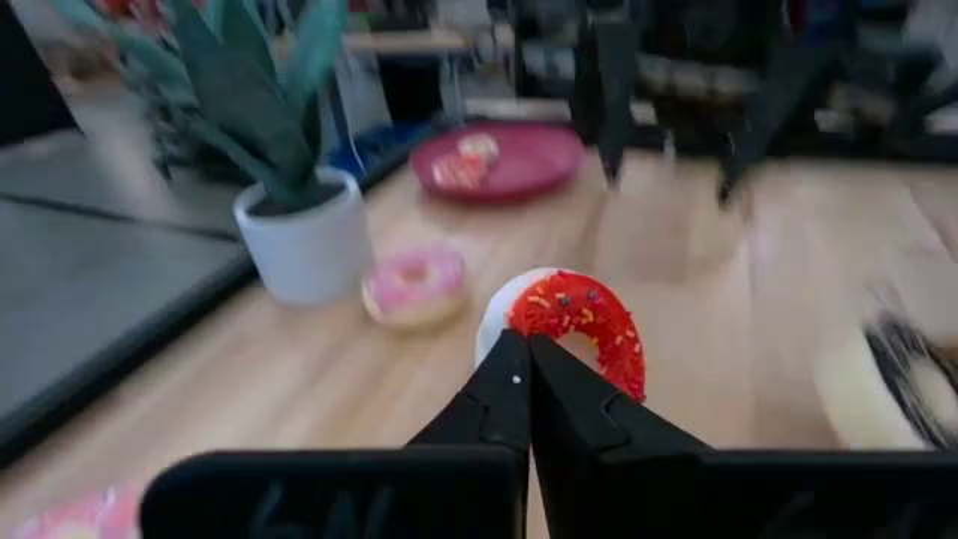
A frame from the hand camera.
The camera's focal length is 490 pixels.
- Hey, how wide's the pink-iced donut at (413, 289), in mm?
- 73 mm
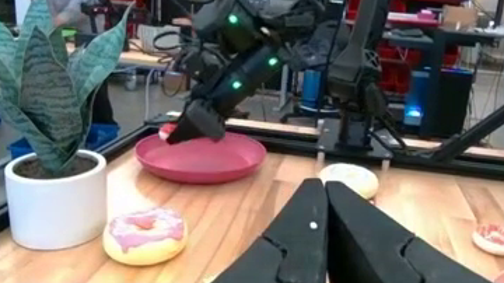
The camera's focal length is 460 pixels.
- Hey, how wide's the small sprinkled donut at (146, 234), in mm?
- 78 mm
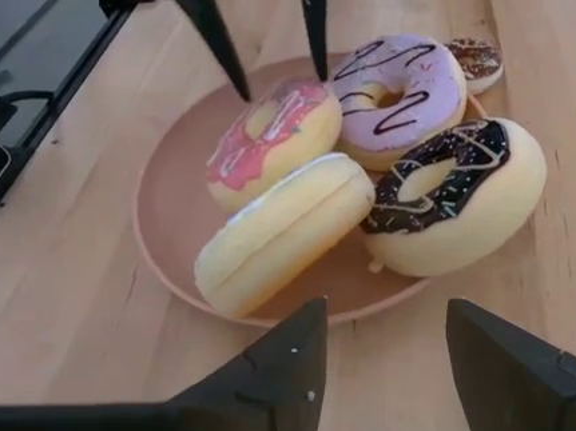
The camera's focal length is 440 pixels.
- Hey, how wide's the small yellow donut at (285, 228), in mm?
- 29 mm
